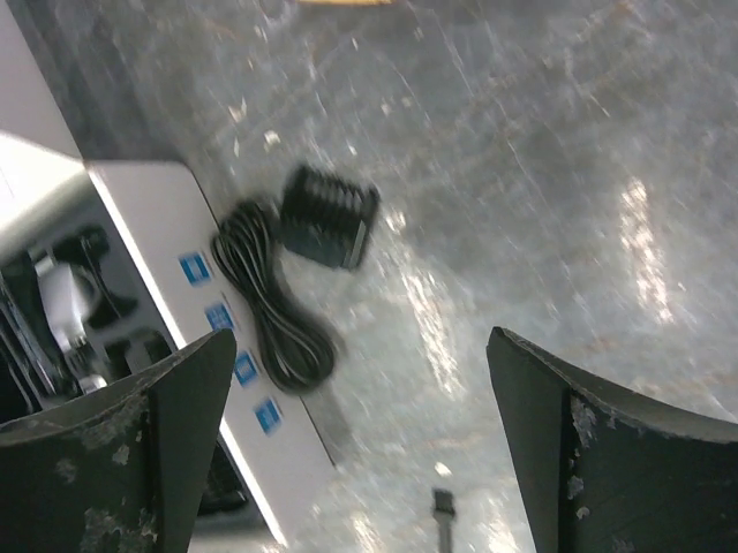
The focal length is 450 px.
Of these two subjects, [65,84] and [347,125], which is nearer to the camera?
[347,125]

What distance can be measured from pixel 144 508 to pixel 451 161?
0.17 m

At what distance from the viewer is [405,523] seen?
0.890ft

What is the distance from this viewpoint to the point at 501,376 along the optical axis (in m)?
0.14

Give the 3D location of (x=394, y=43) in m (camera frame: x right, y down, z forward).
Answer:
(0.013, -0.106, 0.202)

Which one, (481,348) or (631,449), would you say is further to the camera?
(481,348)

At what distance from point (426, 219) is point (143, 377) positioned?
5.88 inches

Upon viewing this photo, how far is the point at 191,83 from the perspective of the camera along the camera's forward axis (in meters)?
0.25

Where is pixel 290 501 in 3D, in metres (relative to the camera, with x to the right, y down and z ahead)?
(-0.041, 0.119, 0.237)

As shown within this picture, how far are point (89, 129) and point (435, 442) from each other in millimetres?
284

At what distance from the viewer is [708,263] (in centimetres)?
18.0

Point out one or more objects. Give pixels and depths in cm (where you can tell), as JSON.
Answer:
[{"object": "coiled cable", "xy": [271, 304]}, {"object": "loose comb attachment", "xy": [331, 214], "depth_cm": 22.4}]

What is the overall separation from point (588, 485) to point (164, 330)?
19.9 cm

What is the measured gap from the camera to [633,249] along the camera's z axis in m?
0.19

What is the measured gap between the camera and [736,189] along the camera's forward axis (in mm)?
171

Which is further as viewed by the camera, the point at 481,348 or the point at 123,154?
the point at 123,154

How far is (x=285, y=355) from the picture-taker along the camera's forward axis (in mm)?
248

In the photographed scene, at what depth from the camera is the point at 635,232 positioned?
186mm
